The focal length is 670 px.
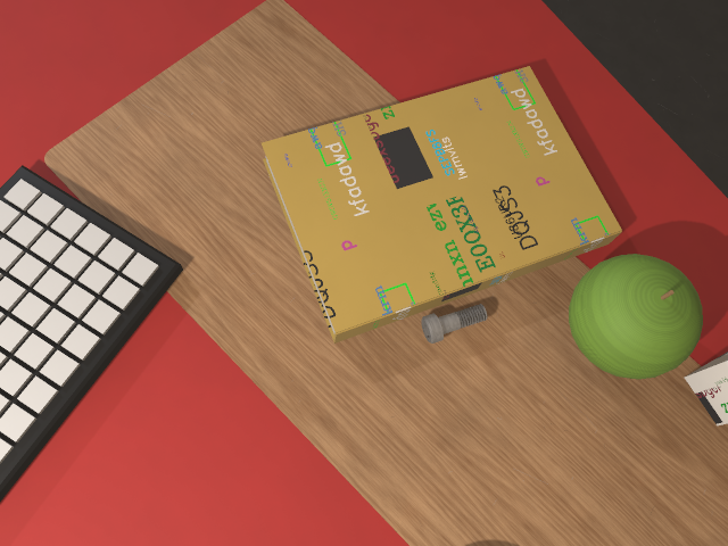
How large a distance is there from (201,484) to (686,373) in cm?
32.5

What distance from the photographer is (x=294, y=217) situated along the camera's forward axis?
0.44 metres

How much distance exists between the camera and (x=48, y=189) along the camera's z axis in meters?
0.44

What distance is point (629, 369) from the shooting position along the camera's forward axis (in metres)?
0.40

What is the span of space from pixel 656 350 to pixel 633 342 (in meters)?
0.01

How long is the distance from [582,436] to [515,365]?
6.1 cm

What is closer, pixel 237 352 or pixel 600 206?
pixel 237 352

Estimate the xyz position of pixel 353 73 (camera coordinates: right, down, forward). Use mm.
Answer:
(-8, -154, 513)

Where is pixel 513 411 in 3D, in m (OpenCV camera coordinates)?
(0.097, 0.089, 0.430)

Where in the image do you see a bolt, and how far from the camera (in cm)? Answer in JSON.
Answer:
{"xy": [451, 322], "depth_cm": 43.2}

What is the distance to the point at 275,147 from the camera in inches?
18.02

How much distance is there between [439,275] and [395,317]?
40 millimetres

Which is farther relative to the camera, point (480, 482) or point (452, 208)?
point (452, 208)

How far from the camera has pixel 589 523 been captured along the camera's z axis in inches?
16.13

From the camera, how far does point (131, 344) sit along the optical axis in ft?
1.39

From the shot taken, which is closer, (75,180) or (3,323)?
(3,323)

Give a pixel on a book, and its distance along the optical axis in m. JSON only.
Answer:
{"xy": [435, 200], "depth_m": 0.454}

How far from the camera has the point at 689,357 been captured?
455 millimetres

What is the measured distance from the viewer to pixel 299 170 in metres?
0.45
